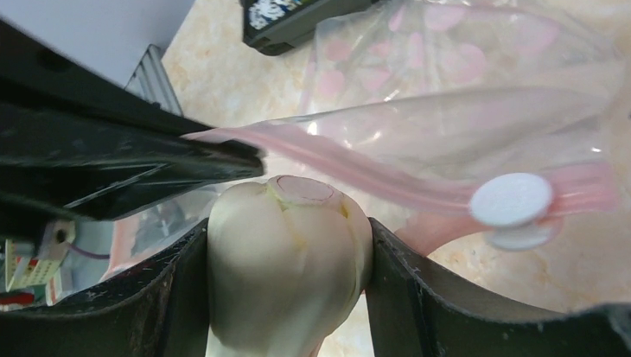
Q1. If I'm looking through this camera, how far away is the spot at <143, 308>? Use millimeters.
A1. about 69 mm

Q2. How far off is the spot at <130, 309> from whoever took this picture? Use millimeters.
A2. about 64 mm

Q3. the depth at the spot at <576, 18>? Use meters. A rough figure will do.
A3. about 0.27 m

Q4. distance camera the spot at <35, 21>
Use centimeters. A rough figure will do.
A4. about 59 cm

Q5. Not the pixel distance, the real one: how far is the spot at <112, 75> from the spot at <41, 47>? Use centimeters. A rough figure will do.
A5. about 71 cm

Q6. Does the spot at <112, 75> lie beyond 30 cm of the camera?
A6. yes

